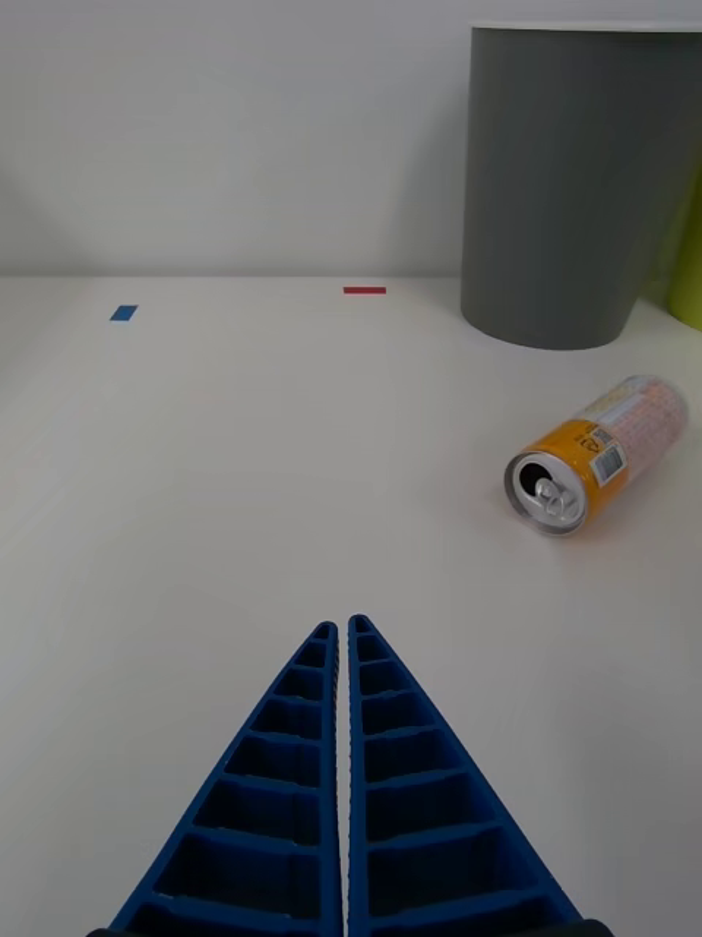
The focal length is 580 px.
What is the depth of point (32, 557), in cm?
31.1
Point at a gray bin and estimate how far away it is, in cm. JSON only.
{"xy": [571, 177], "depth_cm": 41.9}
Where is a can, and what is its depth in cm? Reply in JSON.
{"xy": [563, 479], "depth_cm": 30.5}
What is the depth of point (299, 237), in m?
0.631
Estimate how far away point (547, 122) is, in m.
0.402
